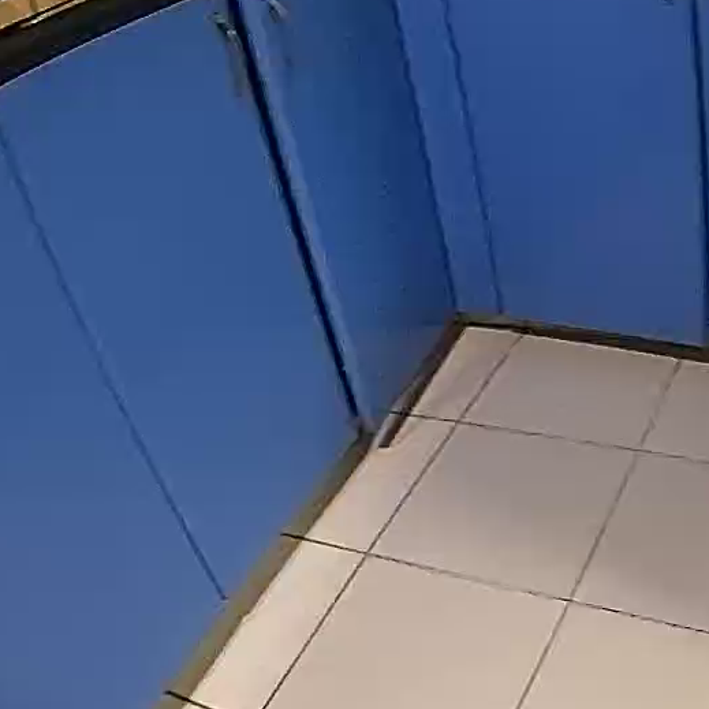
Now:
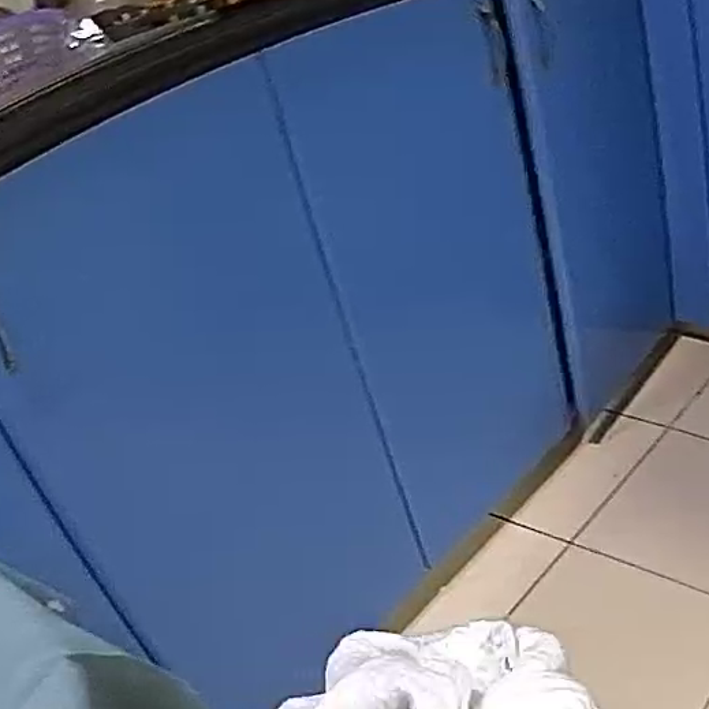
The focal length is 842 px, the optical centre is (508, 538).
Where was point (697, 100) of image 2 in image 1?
[457, 86]
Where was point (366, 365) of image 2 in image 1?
[129, 402]
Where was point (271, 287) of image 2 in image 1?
[18, 337]
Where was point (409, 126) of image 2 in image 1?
[148, 150]
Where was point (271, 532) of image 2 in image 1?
[53, 587]
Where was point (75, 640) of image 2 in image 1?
out of view
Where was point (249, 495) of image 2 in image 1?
[25, 553]
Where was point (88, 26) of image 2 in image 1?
out of view
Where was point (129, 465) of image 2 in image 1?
out of view
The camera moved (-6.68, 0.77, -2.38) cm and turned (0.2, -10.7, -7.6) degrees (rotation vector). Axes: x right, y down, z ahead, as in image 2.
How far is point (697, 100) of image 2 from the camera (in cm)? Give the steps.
Same point in image 1: (457, 86)
Lens distortion: too large to triangulate
Estimated depth ≈ 117.2 cm
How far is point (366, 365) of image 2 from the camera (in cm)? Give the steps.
Same point in image 1: (129, 402)
Lens distortion: too large to triangulate
Estimated depth ≈ 92.4 cm
